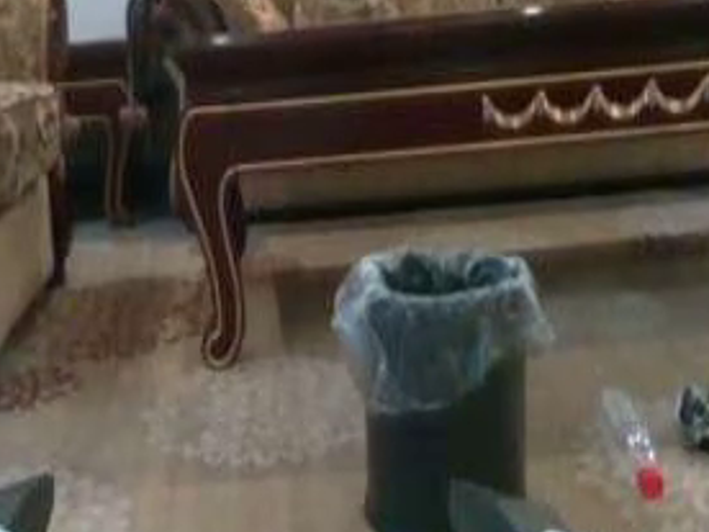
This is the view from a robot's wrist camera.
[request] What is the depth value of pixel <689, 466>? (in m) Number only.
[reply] 1.313
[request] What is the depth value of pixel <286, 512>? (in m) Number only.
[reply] 1.209
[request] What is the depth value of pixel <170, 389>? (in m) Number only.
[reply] 1.598
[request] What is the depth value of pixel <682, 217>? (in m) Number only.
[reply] 2.655
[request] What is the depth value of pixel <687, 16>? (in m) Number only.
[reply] 1.688
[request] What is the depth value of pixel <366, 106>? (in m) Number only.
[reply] 1.657
